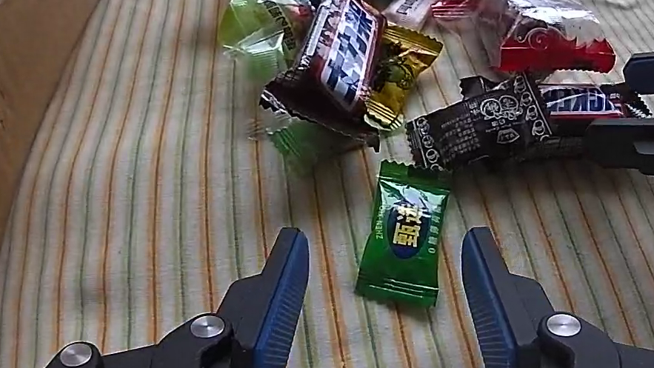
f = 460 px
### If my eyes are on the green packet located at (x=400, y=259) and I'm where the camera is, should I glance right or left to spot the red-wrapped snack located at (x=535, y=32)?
Right.

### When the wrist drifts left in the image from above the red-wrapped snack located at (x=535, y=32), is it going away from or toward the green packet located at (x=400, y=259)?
Toward.

